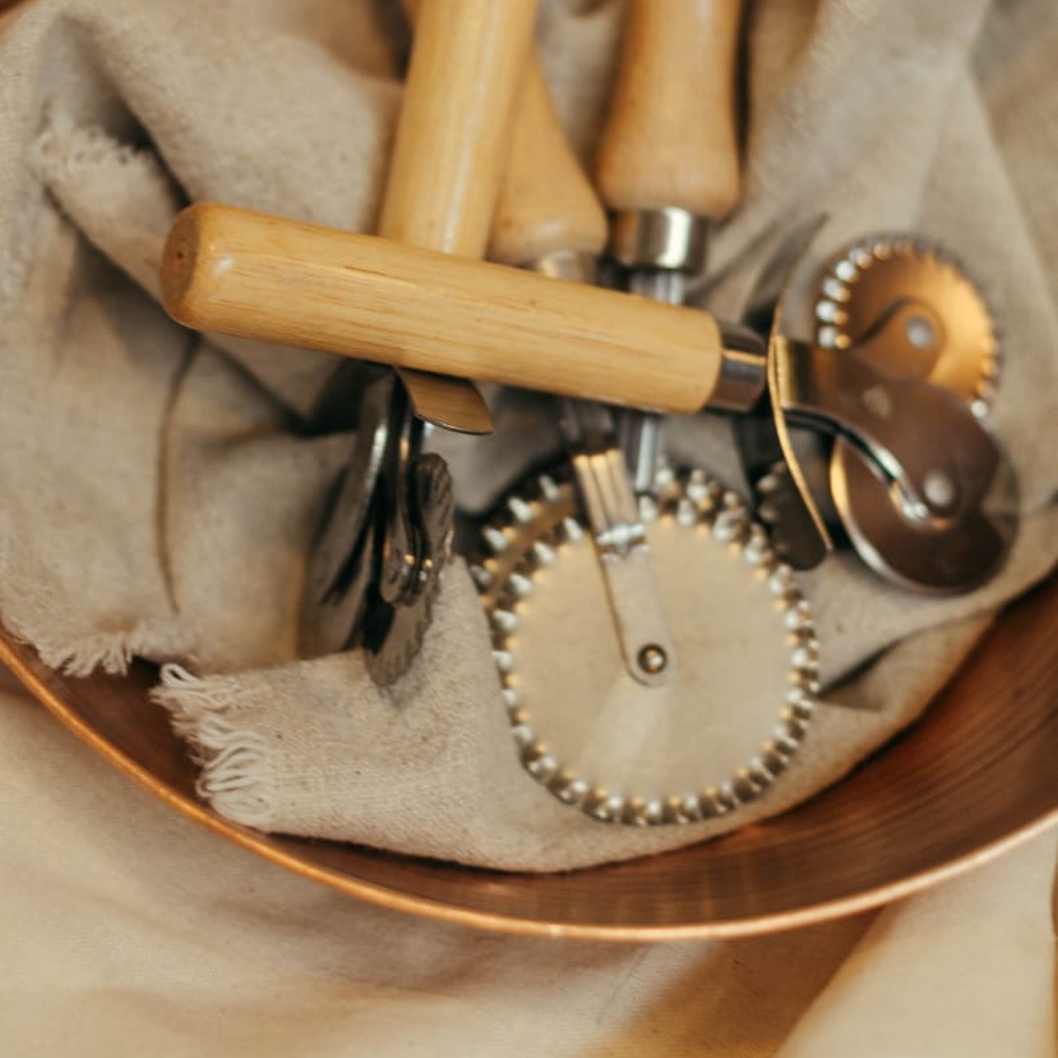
Could a parallel gripper set to 0.1 metres close around the fluted cutting wheel at pixel (591, 682)? Write 1 for yes and 0 for no.
=> 1
